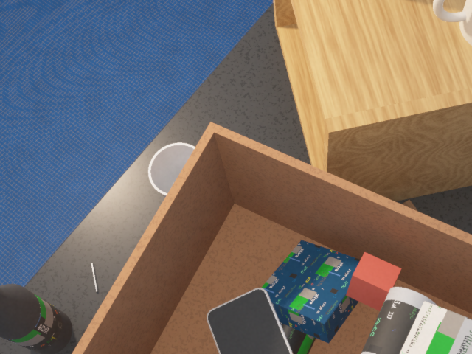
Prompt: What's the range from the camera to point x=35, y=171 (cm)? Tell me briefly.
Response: Close to 183.9 cm.

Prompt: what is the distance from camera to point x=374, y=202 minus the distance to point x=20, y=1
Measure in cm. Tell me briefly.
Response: -139.5 cm.

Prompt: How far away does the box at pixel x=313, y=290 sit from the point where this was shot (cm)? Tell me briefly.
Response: Close to 76.4 cm.

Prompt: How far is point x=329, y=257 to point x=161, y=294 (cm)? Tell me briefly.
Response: About 20.5 cm.

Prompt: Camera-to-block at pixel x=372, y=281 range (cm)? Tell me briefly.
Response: Estimated at 71.6 cm.

